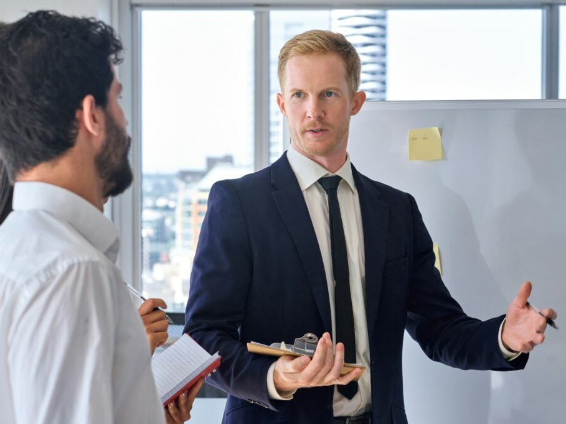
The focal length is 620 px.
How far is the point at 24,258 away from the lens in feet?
2.36

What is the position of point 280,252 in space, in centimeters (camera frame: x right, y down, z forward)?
(-1, 9, 142)

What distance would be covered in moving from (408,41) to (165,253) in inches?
58.2

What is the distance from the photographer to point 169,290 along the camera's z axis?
9.19ft

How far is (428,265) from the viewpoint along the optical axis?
1612mm

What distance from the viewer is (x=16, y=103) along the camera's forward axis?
79cm

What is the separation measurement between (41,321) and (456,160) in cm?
183

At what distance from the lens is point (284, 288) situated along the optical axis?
1410 millimetres

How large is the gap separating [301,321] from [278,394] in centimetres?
20

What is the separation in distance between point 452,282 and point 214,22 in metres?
1.58

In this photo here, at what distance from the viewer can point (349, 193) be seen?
1551mm

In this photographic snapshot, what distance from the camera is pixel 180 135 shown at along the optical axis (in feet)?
9.26

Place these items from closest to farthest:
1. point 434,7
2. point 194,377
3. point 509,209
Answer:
point 194,377
point 509,209
point 434,7

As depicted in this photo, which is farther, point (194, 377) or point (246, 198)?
point (246, 198)

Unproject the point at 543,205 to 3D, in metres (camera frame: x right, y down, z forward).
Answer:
(0.94, -0.02, 2.22)

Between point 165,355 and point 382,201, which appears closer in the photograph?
point 165,355

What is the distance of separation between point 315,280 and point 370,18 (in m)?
1.75

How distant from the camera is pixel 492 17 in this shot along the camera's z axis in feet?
9.21

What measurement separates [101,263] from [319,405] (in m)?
0.76

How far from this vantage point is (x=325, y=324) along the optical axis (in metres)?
1.39

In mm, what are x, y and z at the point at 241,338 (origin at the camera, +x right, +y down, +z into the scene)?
(-97, 294, 1426)

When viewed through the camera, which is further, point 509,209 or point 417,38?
point 417,38

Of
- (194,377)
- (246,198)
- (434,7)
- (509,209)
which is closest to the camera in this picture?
(194,377)
